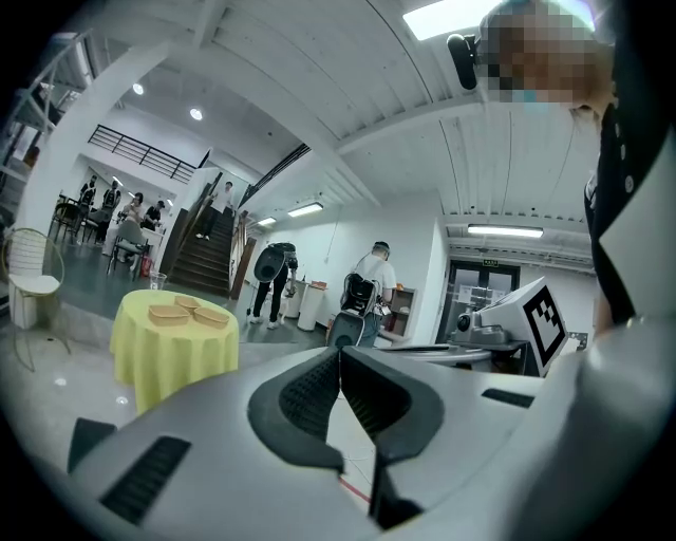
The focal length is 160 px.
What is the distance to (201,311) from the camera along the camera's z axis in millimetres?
642

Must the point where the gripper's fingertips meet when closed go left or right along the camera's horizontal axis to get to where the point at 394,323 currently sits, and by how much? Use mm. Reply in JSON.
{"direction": "right", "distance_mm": 730}

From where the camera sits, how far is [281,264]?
1882mm

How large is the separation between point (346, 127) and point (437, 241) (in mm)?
2034

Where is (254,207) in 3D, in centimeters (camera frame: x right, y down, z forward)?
(-255.0, -190.3, 438.4)

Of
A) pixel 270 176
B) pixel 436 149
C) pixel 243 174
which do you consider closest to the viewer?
pixel 436 149

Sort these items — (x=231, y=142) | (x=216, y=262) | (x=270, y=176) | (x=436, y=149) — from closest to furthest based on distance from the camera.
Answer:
1. (x=436, y=149)
2. (x=216, y=262)
3. (x=270, y=176)
4. (x=231, y=142)

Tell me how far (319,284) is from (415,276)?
146.0cm

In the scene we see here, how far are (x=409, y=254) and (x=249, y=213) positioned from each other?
5098 millimetres

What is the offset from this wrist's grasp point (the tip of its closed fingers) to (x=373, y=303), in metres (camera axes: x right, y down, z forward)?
(0.338, 0.276, 1.403)

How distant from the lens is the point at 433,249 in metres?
2.039

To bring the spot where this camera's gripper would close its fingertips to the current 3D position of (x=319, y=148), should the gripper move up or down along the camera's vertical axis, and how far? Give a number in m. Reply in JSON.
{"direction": "up", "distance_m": 1.542}

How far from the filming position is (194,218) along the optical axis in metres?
3.417

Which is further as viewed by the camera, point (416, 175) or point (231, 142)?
point (231, 142)

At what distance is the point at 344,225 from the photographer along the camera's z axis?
3129mm

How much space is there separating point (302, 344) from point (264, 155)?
7249mm

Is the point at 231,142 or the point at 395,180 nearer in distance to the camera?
the point at 395,180

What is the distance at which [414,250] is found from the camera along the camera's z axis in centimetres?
209.8

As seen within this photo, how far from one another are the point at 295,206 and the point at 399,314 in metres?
3.539

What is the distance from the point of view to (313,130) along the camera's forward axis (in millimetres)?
1456

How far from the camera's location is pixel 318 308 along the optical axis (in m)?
2.592

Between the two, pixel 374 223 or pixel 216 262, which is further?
pixel 216 262

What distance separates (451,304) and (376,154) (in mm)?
3966

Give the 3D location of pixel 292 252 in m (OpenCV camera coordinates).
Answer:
(-0.597, -0.235, 2.044)

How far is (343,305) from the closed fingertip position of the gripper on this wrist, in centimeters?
154.7

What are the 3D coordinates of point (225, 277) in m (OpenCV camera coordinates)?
(-2.464, 0.165, 3.101)

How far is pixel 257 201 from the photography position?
155.59 inches
